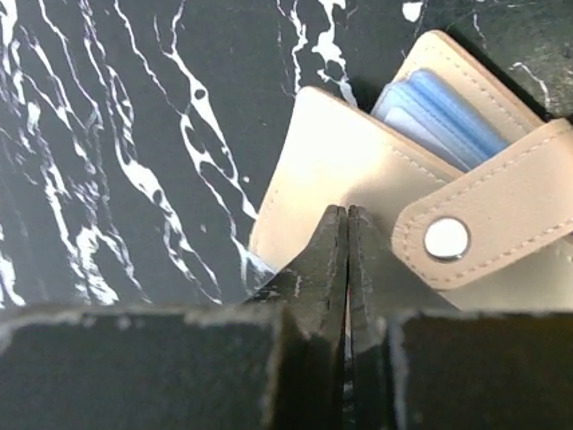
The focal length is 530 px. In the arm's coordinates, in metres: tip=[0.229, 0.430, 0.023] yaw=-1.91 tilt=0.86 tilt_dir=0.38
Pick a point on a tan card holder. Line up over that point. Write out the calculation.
Tan card holder: at (548, 186)
Where the gripper would land: (375, 210)
Gap right in the image ≈ 0.055 m
Gap up in the image ≈ 0.022 m
Image right, in the arm's axes = (cos(yaw), sin(yaw)) = (cos(-1.91), sin(-1.91)) = (-0.333, -0.943)
Image up, in the arm's axes = (-sin(yaw), cos(yaw)) = (0.943, -0.333)
Move = gap right * image right + gap up * image up = 0.055 * (-0.333, -0.943) + 0.022 * (0.943, -0.333) = (0.002, -0.059) m
Target = tip + move = (0.229, 0.430) + (0.002, -0.059) = (0.231, 0.371) m
Length of the move = sqrt(0.002^2 + (-0.059)^2) = 0.059 m
Lined up already (within 0.02 m)? 0.059 >= 0.02, so no
